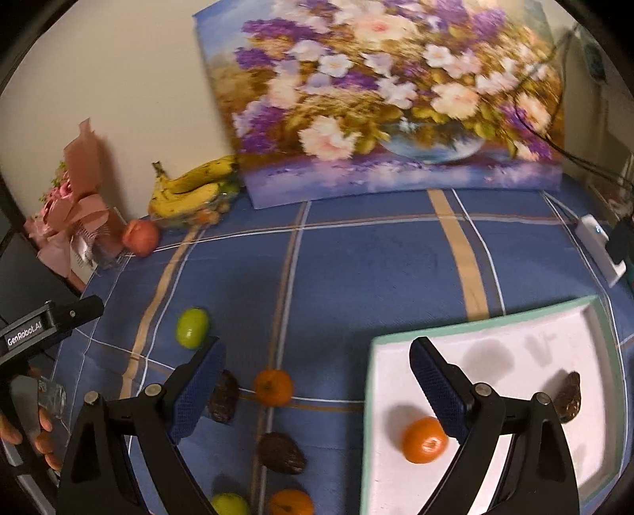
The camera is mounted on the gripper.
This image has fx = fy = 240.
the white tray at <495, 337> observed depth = 0.18 m
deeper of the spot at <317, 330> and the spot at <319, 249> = the spot at <319, 249>
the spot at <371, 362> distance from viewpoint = 0.18 m
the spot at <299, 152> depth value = 0.33 m
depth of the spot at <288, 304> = 0.27 m
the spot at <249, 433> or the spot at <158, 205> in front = the spot at <249, 433>
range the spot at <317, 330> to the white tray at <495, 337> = 0.18 m
